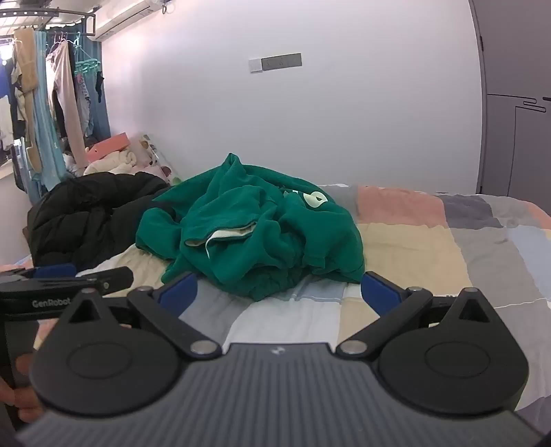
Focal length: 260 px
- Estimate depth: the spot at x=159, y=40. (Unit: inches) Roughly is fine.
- 61 inches
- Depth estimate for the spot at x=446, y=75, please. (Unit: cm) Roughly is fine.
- 124 centimetres
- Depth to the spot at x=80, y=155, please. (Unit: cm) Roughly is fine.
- 125 centimetres
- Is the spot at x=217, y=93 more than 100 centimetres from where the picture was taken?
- Yes
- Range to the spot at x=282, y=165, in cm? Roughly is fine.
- 180 centimetres
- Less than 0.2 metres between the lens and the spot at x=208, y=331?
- No
